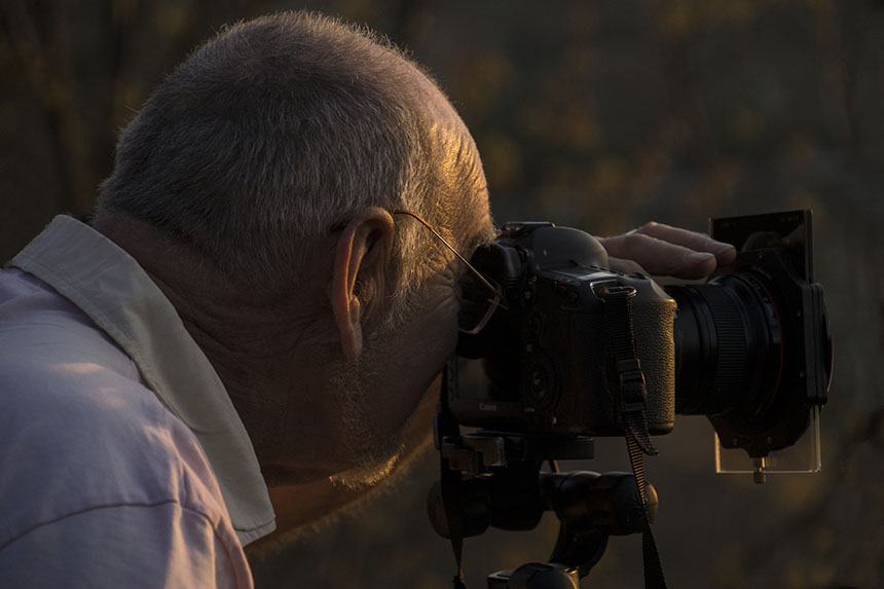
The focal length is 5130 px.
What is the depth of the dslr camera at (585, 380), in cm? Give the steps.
Edges: (440, 393), (829, 393)
Physical size ≈ 21.2 cm
Apparent size = 829 - 440 = 389 px
Depth = focal length · physical size / apparent size = 5130 · 21.2 / 389 = 279.6 cm
